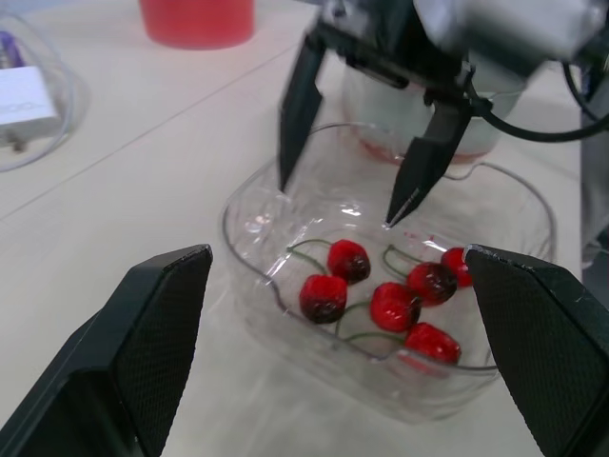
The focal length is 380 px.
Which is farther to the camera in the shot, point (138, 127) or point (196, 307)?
point (138, 127)

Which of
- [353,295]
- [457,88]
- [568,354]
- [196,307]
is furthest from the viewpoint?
[353,295]

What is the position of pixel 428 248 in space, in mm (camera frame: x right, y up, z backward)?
(97, -14, -294)

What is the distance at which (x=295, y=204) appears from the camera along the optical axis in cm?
29.5

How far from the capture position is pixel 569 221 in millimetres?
328

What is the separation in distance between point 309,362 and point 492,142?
26.7 centimetres

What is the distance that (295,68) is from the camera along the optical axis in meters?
0.185

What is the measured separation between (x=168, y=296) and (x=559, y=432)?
2.93 inches

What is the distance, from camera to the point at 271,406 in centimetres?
20.2

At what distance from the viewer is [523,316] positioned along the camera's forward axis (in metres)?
0.075

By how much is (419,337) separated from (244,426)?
0.111m

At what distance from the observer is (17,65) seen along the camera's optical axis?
1.200 feet

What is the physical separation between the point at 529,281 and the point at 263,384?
17.0 cm

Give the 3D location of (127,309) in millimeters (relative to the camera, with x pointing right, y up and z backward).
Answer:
(-30, -13, -64)

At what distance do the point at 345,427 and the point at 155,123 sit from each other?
0.354 meters

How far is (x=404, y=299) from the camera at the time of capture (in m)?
0.241

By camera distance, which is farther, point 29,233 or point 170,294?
point 29,233

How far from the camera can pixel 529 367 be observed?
0.236 feet

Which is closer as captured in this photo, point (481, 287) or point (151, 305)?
point (151, 305)

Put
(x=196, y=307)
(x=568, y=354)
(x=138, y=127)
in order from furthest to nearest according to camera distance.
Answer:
(x=138, y=127) → (x=196, y=307) → (x=568, y=354)

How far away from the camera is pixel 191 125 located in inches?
16.03

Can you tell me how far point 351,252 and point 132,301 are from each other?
20.9cm

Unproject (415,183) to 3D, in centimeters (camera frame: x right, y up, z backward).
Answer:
(6.0, 2.7, -20.5)
